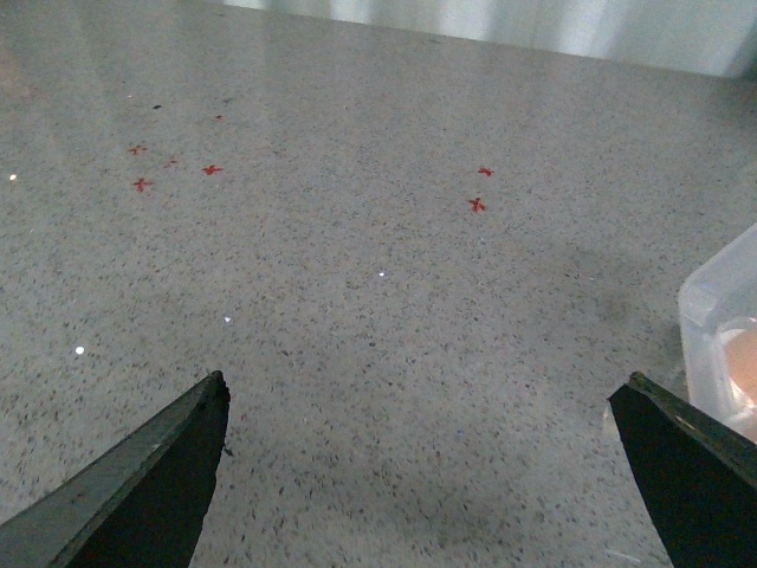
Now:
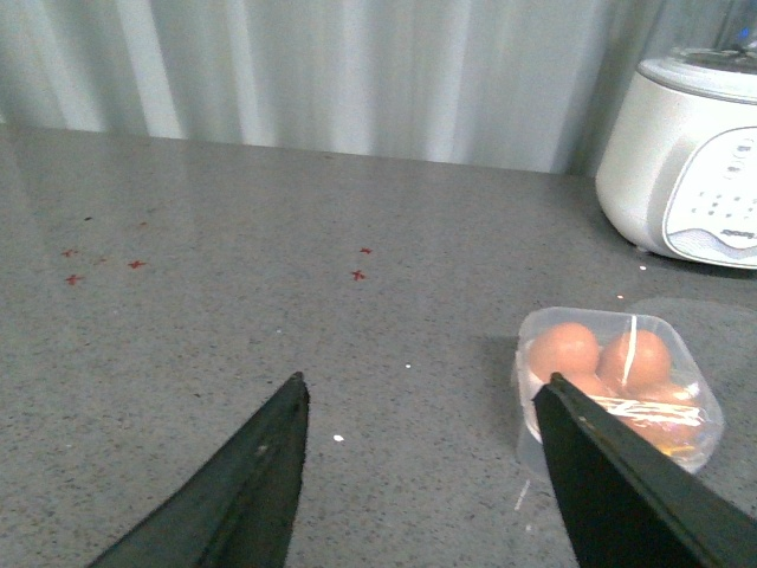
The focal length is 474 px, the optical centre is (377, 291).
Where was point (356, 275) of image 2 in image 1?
[475, 204]
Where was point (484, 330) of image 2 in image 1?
[643, 298]
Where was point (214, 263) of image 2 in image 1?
[302, 174]
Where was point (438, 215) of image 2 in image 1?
[575, 129]
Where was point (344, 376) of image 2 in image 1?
[465, 346]
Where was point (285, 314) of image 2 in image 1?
[389, 251]
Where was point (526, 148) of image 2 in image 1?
[697, 40]
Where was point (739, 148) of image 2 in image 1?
out of view
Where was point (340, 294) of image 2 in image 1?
[455, 229]
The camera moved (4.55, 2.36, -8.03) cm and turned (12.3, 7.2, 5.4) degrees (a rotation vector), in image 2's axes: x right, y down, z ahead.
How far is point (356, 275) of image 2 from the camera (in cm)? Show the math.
Match in image 1: (475, 204)
Lens distortion: small
Without the rotation = (475, 204) rotated by (-12.3, -7.2, -5.4) degrees = (409, 302)
Disparity in x = 409 − 356 = 53 px
Pixels from centre = 409 − 377 = 32 px
Depth = (focal length × move right − pixels from centre × move ahead) ÷ disparity = (474 × 4.55 − 32 × (-8.03)) ÷ 53 = (2156.7 − (-256.96)) ÷ 53 = 2413.66 ÷ 53 = 45.5 cm
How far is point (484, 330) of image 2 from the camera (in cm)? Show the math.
Match in image 1: (643, 298)
Lens distortion: small
Without the rotation = (643, 298) rotated by (-12.3, -7.2, -5.4) degrees = (578, 376)
Disparity in x = 578 − 484 = 94 px
Pixels from centre = 578 − 377 = 201 px
Depth = (focal length × move right − pixels from centre × move ahead) ÷ disparity = (474 × 4.55 − 201 × (-8.03)) ÷ 94 = (2156.7 − (-1614.03)) ÷ 94 = 3770.73 ÷ 94 = 40.1 cm
